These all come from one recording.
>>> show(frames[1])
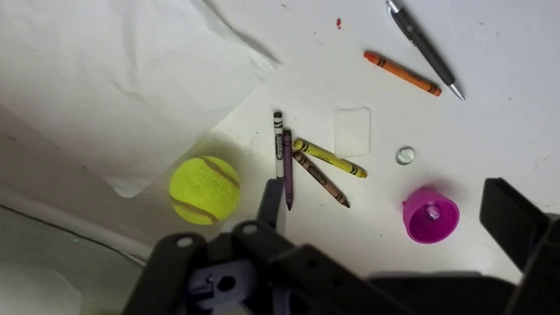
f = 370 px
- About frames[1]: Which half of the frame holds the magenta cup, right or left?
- right
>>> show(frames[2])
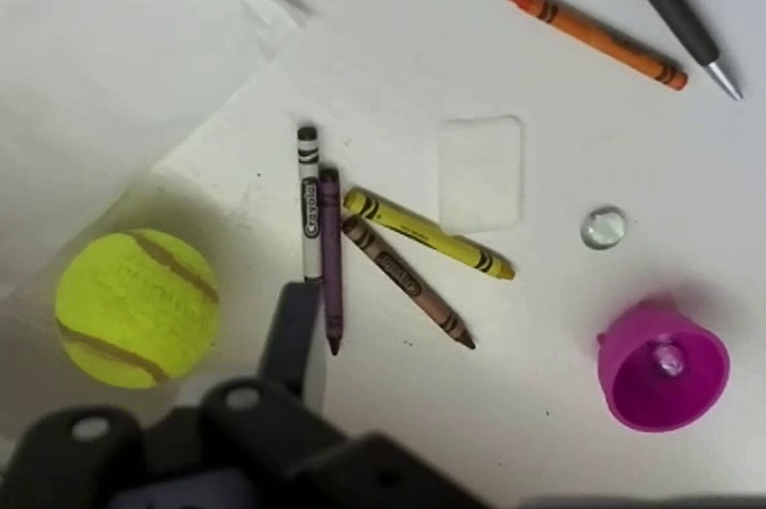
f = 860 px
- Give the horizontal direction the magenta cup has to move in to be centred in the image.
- left
